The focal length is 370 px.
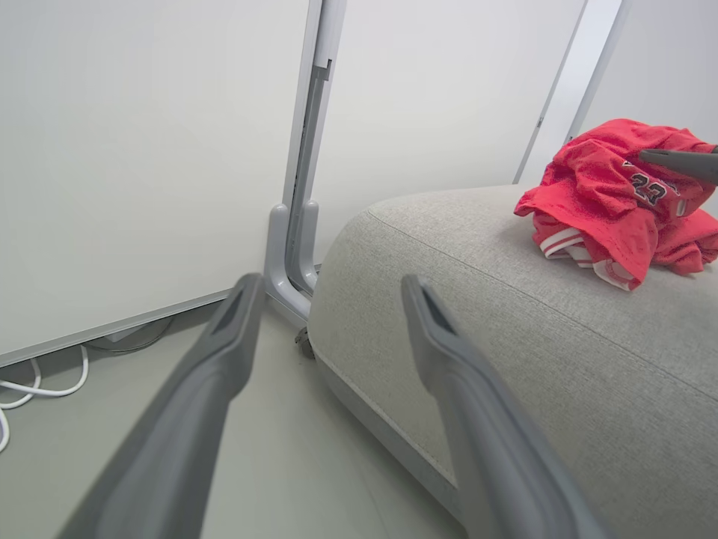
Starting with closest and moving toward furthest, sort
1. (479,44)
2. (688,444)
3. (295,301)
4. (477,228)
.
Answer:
(688,444)
(477,228)
(295,301)
(479,44)

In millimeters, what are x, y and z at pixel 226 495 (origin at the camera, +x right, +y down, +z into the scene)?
(-163, 279, 444)

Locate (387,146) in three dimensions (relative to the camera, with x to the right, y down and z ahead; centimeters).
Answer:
(6.4, -28.2, 82.8)

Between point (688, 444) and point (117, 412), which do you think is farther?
point (117, 412)

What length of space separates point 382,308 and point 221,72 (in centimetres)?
39.3

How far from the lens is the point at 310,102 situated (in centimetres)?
62.9

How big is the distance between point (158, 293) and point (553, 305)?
0.558 meters

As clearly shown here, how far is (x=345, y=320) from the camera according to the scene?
47.0 cm

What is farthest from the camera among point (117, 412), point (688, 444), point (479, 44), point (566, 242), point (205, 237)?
point (479, 44)

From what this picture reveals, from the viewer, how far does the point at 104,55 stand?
384mm

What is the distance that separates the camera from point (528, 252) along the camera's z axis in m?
0.374

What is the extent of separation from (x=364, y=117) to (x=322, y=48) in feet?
0.554

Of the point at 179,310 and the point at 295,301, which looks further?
the point at 295,301

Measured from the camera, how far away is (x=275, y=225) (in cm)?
69.6

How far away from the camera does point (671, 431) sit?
0.259 meters

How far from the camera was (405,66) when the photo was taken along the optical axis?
74.0 cm

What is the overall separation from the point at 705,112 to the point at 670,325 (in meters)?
1.166

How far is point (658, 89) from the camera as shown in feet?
3.607

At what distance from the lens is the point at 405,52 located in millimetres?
721

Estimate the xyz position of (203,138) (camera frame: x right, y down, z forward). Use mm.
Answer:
(-227, -191, 515)

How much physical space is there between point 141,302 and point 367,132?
535mm

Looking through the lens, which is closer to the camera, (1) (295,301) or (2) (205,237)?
(2) (205,237)

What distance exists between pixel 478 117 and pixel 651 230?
32.24 inches
